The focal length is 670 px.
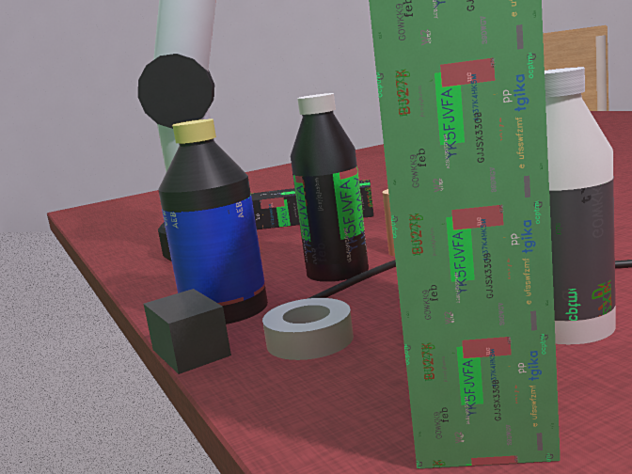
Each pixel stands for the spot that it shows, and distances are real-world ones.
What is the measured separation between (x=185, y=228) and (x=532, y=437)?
284 mm

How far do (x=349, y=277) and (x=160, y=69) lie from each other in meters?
0.266

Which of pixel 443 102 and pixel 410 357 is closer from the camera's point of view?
pixel 443 102

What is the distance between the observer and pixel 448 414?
290 millimetres

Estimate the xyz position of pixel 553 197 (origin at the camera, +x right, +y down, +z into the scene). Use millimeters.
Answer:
(133, -22, 376)

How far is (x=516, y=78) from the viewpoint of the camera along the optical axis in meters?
0.251

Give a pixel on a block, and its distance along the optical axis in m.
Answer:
(187, 330), 0.425 m

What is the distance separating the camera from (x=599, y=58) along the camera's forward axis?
2.117 metres

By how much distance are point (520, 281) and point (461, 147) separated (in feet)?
0.197

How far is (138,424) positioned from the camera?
5.831ft

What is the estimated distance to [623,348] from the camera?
0.384 metres

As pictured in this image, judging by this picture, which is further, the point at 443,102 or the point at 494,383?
the point at 494,383

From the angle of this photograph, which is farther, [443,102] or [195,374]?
[195,374]

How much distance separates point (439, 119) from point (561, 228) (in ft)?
0.517

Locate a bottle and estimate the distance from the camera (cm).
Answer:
(212, 224), 48.0 cm

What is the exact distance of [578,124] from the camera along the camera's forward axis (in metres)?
0.373

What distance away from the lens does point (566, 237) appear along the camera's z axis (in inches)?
14.97

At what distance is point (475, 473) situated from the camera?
0.956 ft

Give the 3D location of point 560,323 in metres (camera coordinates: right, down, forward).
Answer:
(0.144, 0.051, 0.395)
